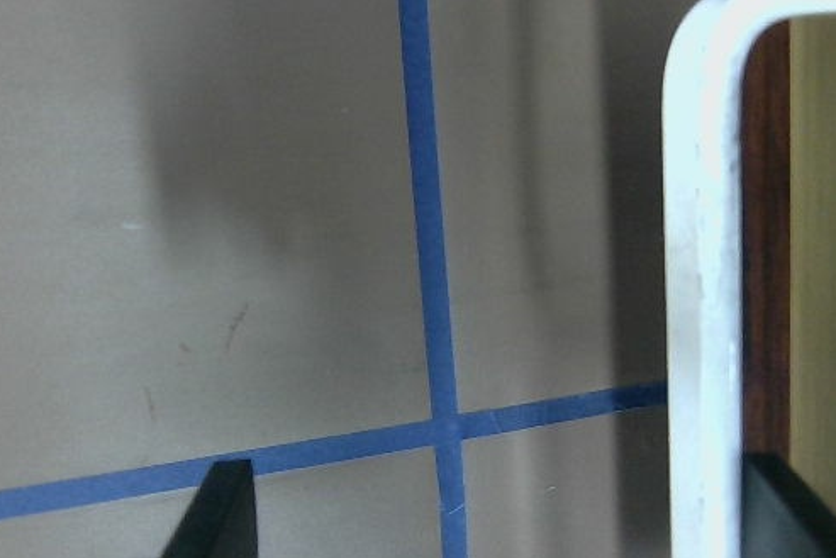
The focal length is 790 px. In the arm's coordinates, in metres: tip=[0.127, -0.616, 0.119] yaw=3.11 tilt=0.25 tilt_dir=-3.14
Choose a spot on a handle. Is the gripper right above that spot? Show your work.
Handle: pixel (702, 292)
Spot straight below the gripper: (378, 317)
Offset right in the picture ≈ 0.035 m
Offset up in the picture ≈ 0.039 m
Picture right, in the arm's axes = (cos(yaw), sin(yaw)) = (cos(3.11), sin(3.11)) = (-1.000, 0.032)
Picture up, in the arm's axes = (-sin(yaw), cos(yaw)) = (-0.032, -1.000)
Move = offset right · picture right + offset up · picture up = 0.035 · (-1.000, 0.032) + 0.039 · (-0.032, -1.000) = (-0.036, -0.038) m
Target = tip + move = (0.127, -0.616) + (-0.036, -0.038) = (0.091, -0.654) m
Length of the move = √((-0.036)² + (-0.038)²) = 0.052 m
Lined up (within 0.02 m)? 0.052 ≥ 0.02, so no
